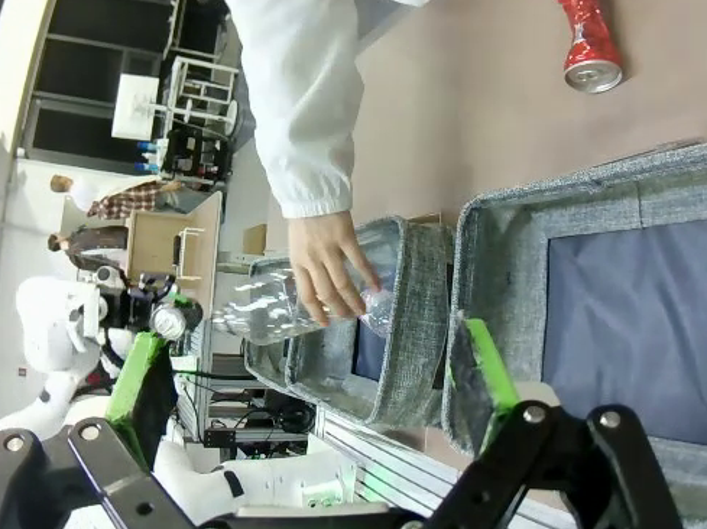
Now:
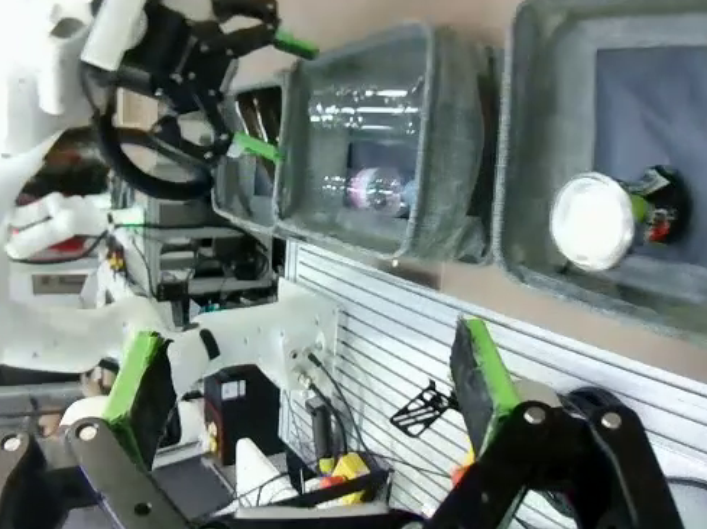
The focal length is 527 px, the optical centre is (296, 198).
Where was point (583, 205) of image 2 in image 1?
hidden
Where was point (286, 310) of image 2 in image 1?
[309, 462]
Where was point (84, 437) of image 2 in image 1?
on the gripper
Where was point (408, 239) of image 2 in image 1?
[376, 409]
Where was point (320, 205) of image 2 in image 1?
[330, 371]
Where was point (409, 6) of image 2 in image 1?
[409, 194]
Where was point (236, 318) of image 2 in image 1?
[259, 465]
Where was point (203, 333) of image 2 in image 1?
[227, 474]
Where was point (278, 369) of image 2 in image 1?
hidden
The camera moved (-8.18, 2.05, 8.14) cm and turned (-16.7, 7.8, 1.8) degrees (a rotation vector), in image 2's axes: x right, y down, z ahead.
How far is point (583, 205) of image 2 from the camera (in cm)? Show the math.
Match in image 1: hidden, so can't triangulate
Depth ≈ 27.6 cm
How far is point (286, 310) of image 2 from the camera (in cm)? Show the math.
Match in image 1: (309, 462)
Lens distortion: too large to triangulate
Depth ≈ 99.6 cm
